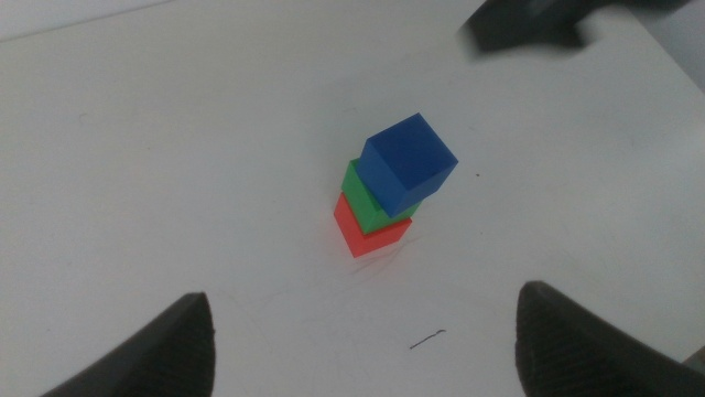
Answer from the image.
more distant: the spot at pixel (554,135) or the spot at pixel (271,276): the spot at pixel (554,135)
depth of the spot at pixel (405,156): 37 centimeters
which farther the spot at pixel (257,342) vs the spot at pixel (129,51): the spot at pixel (129,51)
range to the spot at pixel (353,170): 41 centimeters
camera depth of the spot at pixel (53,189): 47 centimeters
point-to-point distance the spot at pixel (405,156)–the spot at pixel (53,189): 33 centimeters
